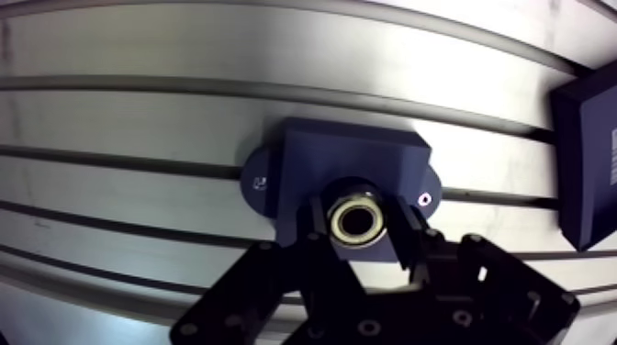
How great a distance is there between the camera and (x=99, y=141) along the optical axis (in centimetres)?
19.3

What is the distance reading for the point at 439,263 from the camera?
0.355ft

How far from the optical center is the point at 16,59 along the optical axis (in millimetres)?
166

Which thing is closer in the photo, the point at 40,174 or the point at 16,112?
the point at 16,112

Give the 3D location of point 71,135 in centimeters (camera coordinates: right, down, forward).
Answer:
(-14.3, -2.6, 19.1)

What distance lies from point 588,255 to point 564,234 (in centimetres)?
8.0

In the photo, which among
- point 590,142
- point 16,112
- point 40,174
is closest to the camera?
point 590,142

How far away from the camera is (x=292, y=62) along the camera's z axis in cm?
17.5

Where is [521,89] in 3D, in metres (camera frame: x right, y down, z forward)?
(0.138, -0.053, 0.179)

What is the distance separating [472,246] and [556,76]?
0.468 ft

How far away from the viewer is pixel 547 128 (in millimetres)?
189

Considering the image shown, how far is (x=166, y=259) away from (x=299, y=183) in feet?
0.398

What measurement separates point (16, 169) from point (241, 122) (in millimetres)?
180

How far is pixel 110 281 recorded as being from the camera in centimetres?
24.6

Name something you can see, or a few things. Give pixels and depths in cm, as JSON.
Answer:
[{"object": "housing", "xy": [349, 156], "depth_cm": 17.3}, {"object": "table", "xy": [184, 56], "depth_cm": 17.3}]

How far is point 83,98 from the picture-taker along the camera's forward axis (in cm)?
18.1

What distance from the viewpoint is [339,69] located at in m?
0.177

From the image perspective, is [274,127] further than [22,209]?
No
